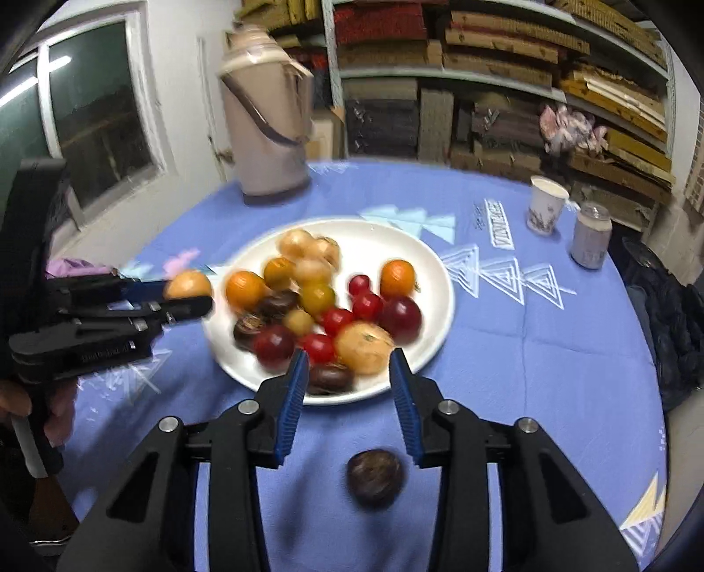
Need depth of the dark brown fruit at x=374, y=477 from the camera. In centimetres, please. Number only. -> 14.0
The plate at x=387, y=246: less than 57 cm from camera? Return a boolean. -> true
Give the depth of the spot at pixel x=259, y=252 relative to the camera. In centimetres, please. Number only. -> 34.1
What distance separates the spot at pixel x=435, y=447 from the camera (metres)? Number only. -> 0.064
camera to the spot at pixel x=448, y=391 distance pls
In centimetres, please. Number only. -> 21.1
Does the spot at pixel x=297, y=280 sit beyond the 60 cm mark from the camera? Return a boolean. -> false
